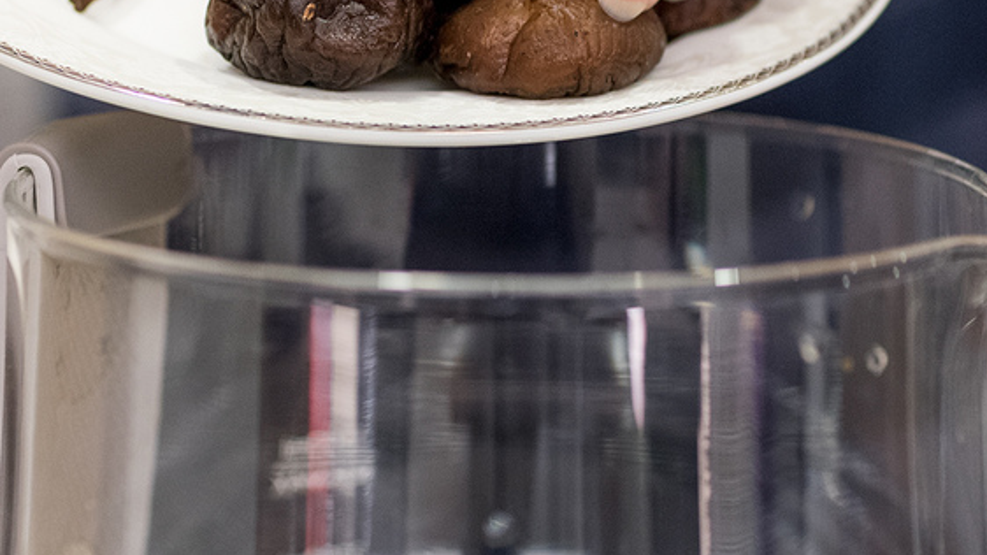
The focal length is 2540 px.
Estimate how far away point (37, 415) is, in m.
0.281
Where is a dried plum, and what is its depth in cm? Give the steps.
Position in the image: (545, 41)
Edges: (439, 37), (662, 44)
Size in pixels = √((662 − 439)² + (44 − 37)²) = 223 px
Real size ≈ 2.7 cm
Depth = focal length × real size / size in pixels = 2540 × 2.7 / 223 = 30.8 cm
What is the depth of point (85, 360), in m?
0.275
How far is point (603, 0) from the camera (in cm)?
31.0
